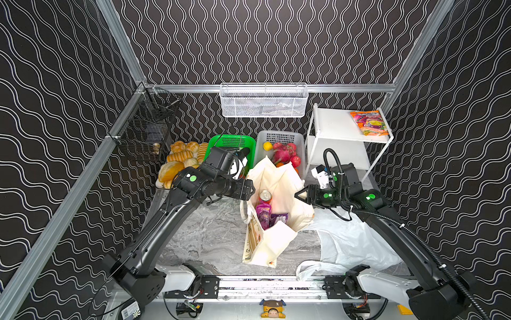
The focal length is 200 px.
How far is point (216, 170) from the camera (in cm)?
50.5
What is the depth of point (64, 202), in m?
0.550
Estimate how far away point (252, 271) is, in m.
0.802
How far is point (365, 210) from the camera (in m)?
0.509
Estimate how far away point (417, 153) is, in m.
0.811
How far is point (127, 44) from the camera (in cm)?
79.6
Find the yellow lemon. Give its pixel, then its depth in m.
(267, 146), 1.176 m
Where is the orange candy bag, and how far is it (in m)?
(370, 123), 0.811 m
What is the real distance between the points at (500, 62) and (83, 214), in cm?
128.1
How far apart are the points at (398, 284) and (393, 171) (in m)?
0.614
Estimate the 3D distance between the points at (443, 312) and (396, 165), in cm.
71.3
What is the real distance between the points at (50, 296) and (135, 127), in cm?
64.8
